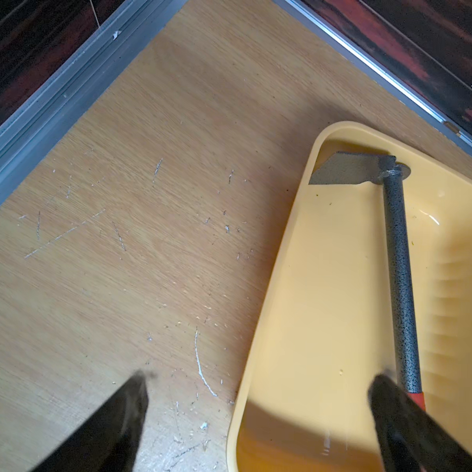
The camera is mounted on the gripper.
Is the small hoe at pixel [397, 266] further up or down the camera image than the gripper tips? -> Up
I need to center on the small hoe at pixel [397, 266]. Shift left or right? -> Right
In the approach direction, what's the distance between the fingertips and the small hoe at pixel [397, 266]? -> Approximately 18.8 cm
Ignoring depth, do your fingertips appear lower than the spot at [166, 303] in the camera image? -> Yes
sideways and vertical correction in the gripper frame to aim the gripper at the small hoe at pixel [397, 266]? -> 16.2 cm right; 7.1 cm down
